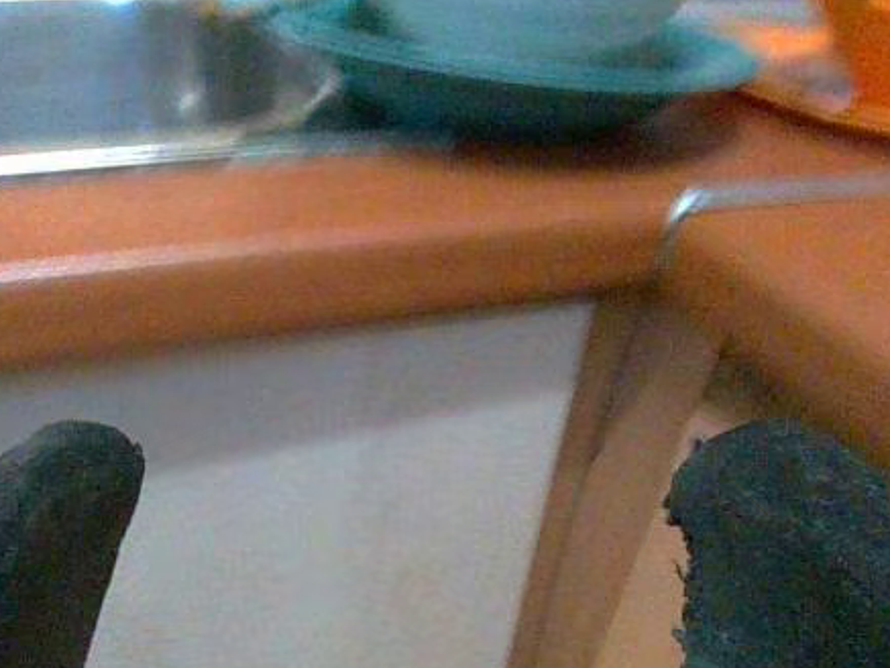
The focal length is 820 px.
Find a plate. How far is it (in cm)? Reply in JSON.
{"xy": [422, 84], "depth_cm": 31.1}
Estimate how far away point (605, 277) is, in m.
0.306
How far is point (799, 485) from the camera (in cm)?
8.0
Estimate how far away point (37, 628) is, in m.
0.074
